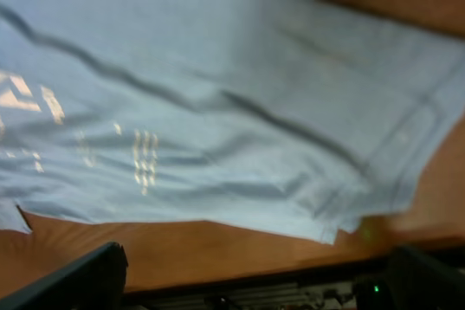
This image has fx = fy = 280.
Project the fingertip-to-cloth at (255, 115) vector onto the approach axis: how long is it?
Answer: Approximately 15.4 centimeters.
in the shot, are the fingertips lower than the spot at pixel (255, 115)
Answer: Yes.
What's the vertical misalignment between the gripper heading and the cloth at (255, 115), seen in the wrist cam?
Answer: Up by 0.4 centimeters.
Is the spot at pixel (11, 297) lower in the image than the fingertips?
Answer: Yes.
